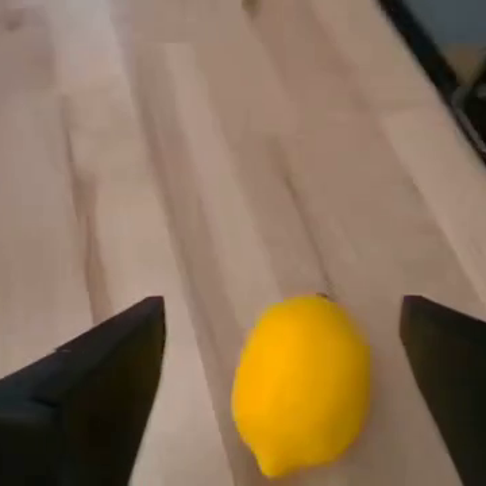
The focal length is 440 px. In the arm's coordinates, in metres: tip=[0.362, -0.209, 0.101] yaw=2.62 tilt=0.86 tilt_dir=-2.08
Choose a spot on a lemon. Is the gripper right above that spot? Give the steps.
Lemon: at (301, 382)
Where the gripper would land: (273, 375)
Error right in the image ≈ 0.010 m
Error up in the image ≈ -0.003 m
Image right, in the arm's axes = (cos(yaw), sin(yaw)) = (cos(2.62), sin(2.62)) = (-0.867, 0.498)
Image up, in the arm's axes = (-sin(yaw), cos(yaw)) = (-0.498, -0.867)
Move = error right * image right + error up * image up = 0.010 * (-0.867, 0.498) + (-0.003) * (-0.498, -0.867) = (-0.007, 0.008) m
Target = tip + move = (0.362, -0.209) + (-0.007, 0.008) = (0.355, -0.201) m
Length of the move = sqrt((-0.007)^2 + 0.008^2) = 0.011 m
Lined up (within 0.02 m)? 0.011 < 0.02, so yes
